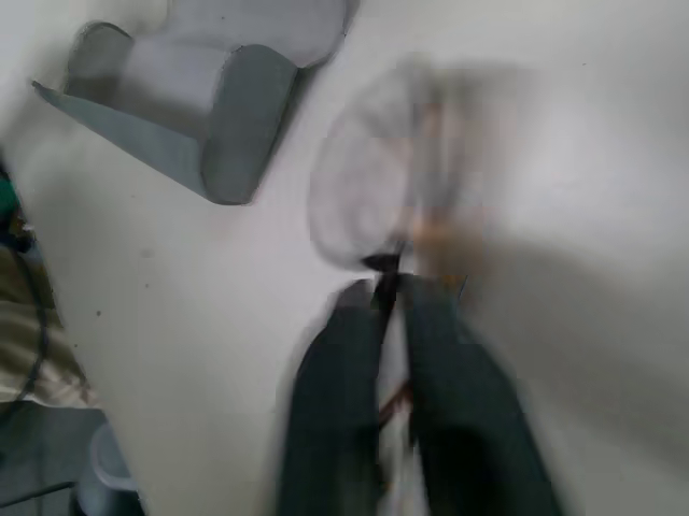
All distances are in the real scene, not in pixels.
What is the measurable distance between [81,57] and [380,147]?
0.718ft

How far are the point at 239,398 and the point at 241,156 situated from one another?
0.09 meters

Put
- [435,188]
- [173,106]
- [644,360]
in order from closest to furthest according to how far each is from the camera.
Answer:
[644,360]
[435,188]
[173,106]

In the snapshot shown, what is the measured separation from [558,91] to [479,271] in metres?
0.05

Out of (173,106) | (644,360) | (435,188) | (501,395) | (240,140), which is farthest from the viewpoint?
(173,106)

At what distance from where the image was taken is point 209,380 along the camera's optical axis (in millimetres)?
155

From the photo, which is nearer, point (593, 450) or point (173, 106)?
point (593, 450)

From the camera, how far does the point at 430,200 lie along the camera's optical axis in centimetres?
11.7

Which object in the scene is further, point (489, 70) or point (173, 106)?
point (173, 106)

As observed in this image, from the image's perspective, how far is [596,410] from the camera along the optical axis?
9.1 cm

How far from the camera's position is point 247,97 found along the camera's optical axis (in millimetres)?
154

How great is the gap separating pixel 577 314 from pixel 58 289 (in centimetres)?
24.9

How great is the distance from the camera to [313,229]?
14.5cm

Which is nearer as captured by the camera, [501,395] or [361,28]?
[501,395]

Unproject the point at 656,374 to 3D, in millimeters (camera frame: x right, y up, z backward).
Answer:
(67, -25, -88)

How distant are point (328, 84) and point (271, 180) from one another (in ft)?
0.14

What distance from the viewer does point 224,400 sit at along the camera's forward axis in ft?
0.49

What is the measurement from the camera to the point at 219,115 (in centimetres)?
14.8

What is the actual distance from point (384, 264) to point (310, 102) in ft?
0.27

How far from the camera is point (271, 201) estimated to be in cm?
16.2

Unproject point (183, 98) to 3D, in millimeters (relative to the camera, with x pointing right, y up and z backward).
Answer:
(-78, 79, -210)

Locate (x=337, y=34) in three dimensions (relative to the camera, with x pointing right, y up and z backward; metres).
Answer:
(-0.001, 0.087, -0.164)

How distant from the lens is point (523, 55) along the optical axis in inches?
4.69
